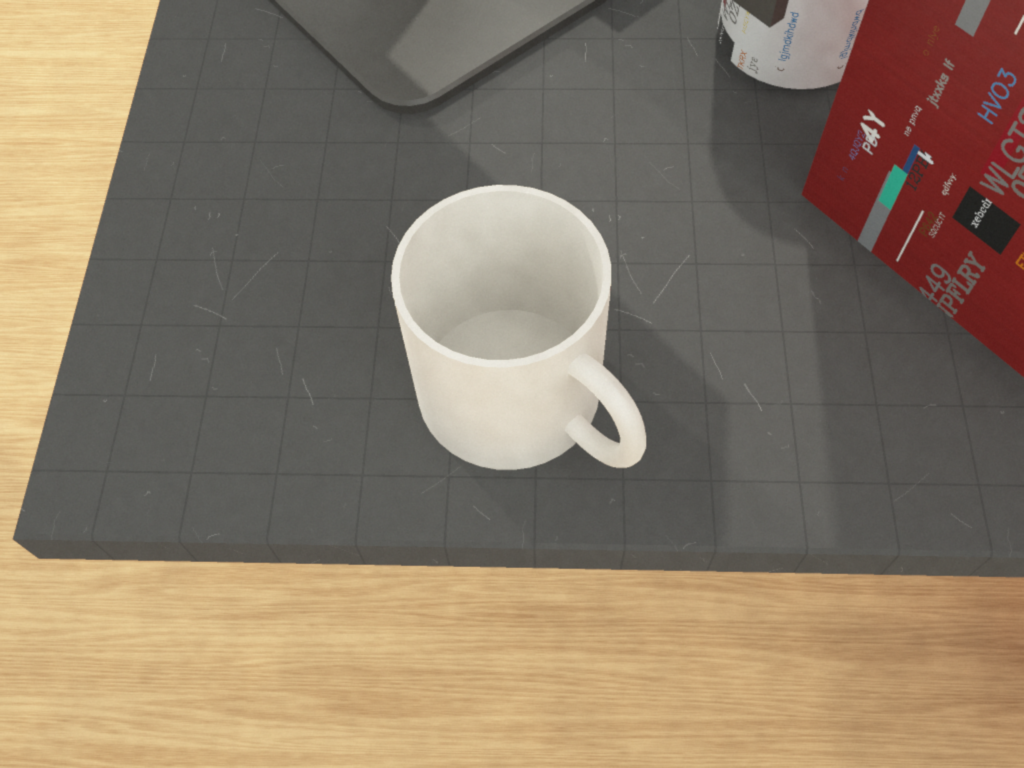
**Question:** Depth of the mug at x=510, y=306 from the viewer? Use millimetres.
**Answer:** 483 mm

**Question:** Depth of the surface at x=546, y=392 from the viewer? Use millimetres.
**Answer:** 395 mm

**Question:** Depth of the surface at x=842, y=691 from the viewer? Use millimetres.
**Answer:** 1009 mm

**Question:** Depth of the surface at x=746, y=70 from the viewer? Use millimetres.
**Answer:** 550 mm

**Question:** Depth of the surface at x=498, y=365 from the viewer? Use millimetres.
**Answer:** 371 mm

